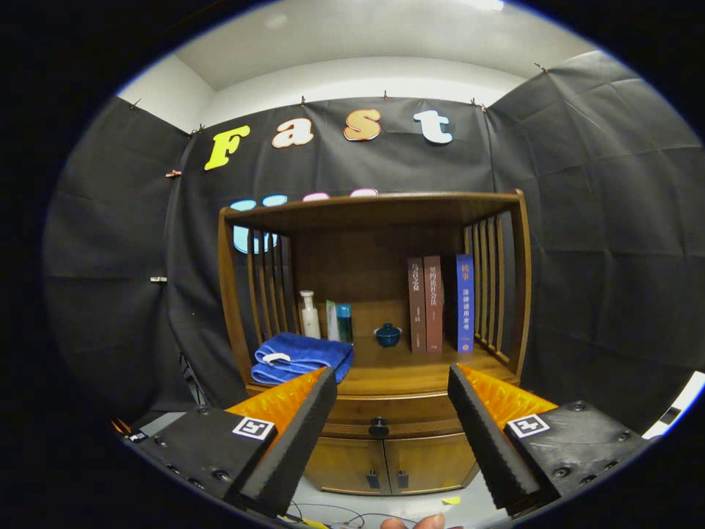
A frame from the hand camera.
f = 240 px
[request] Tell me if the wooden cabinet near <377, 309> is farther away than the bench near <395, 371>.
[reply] yes
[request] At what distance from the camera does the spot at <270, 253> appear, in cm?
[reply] 60.6 centimetres
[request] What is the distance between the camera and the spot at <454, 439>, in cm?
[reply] 32.4 centimetres
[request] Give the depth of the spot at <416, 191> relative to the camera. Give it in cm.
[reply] 107.3 centimetres
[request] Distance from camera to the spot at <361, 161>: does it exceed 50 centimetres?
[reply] yes
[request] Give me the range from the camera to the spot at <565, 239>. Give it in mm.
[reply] 648 millimetres
